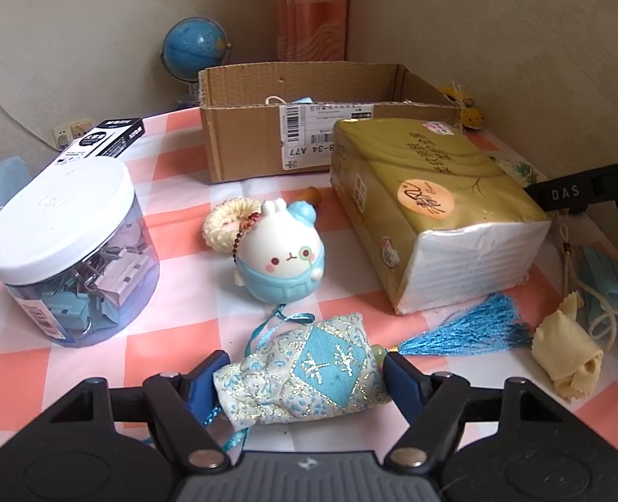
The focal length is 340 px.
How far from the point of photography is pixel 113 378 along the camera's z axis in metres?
0.150

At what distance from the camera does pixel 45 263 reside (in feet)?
0.399

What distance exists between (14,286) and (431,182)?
0.221 m

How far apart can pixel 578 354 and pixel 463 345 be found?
67 mm

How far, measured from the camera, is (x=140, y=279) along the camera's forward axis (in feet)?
0.588

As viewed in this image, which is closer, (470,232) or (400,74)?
(470,232)

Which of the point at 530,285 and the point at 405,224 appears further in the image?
the point at 530,285

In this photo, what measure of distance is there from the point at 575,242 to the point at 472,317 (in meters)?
0.161

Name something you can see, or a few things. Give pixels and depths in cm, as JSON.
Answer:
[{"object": "cream scrunchie", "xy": [228, 222], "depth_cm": 21.8}, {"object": "yellow cloth", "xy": [565, 358], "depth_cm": 13.7}, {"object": "blue tassel", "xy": [464, 328], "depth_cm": 17.5}, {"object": "bunny squishy", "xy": [282, 262], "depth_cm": 16.1}, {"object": "black carton", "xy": [104, 139], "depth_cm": 32.5}, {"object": "blue brocade sachet", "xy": [307, 372], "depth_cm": 12.6}]

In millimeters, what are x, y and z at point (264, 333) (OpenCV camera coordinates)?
(-22, 41, 166)

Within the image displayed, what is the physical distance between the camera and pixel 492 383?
5.89 inches

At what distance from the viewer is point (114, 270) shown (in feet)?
0.516

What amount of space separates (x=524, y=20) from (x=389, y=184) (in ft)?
1.160

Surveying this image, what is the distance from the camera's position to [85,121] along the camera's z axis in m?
1.023

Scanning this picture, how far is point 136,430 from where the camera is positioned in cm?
12.7

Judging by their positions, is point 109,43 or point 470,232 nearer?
point 470,232

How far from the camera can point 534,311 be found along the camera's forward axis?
183mm

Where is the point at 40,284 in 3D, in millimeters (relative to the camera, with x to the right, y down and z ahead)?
(-128, 13, 126)
